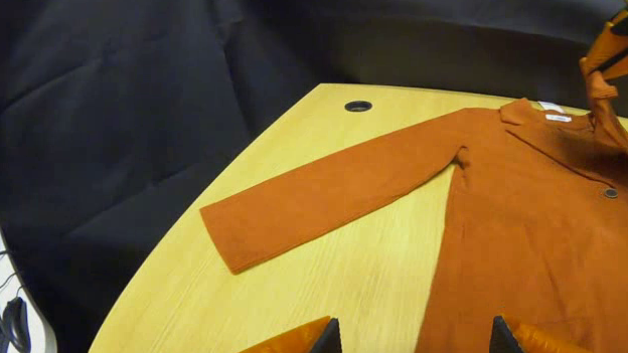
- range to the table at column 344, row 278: 11.3 in.
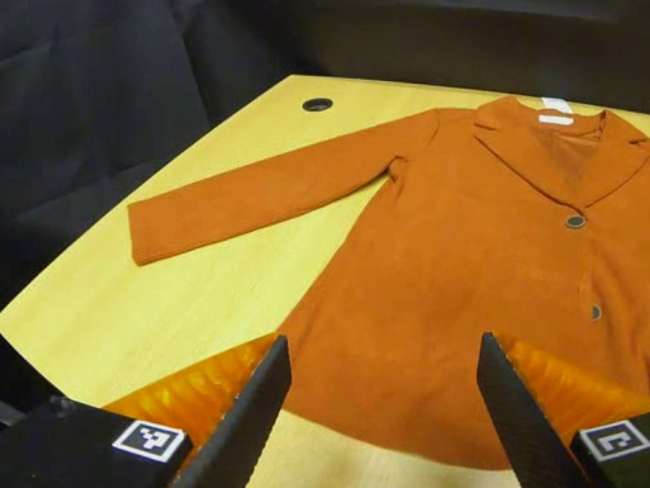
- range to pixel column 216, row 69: 31.3 in.
